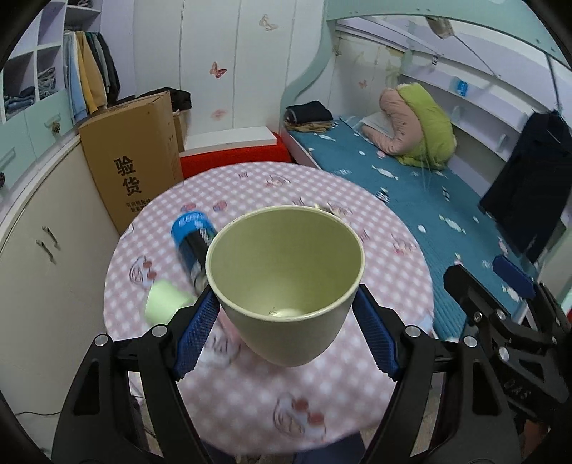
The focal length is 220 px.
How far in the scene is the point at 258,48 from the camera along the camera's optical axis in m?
1.14

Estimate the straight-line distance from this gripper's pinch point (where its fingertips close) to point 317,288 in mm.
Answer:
31

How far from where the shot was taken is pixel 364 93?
159.7 cm

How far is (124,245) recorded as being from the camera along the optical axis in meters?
0.32

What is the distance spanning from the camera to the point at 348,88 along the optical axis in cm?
153.4

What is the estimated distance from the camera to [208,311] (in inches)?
3.74

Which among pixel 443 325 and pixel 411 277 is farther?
pixel 443 325

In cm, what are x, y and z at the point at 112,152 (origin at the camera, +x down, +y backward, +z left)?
(-35.3, -72.4, 79.7)

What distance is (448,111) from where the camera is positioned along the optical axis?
44.60 inches

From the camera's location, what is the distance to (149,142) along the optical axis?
77.8 cm

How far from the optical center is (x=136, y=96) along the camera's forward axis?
105.5 centimetres

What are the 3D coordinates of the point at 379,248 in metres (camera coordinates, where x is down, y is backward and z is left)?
(0.032, -0.356, -0.161)

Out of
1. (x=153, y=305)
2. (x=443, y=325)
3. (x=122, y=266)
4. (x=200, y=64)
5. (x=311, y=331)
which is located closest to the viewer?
(x=311, y=331)

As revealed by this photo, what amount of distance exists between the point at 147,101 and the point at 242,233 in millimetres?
969

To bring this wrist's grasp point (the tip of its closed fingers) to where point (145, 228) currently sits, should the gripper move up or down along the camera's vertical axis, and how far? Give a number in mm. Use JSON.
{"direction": "up", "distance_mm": 37}

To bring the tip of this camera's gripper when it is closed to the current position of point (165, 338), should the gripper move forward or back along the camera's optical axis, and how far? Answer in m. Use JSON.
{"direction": "back", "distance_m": 0.065}

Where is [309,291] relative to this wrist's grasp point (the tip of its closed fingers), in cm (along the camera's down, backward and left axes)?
(1.1, -2.6, -1.8)

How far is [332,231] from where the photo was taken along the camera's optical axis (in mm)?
126

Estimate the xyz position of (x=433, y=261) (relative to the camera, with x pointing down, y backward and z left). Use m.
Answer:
(0.119, -0.690, -0.555)

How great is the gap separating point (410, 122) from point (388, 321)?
151.0 cm

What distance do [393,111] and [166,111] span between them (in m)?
1.41

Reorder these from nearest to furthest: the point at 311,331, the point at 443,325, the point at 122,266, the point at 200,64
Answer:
1. the point at 311,331
2. the point at 122,266
3. the point at 443,325
4. the point at 200,64

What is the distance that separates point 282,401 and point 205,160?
4.408 feet

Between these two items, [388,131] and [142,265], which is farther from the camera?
[388,131]

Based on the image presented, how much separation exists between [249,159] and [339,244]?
1359 mm

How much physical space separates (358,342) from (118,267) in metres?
0.38
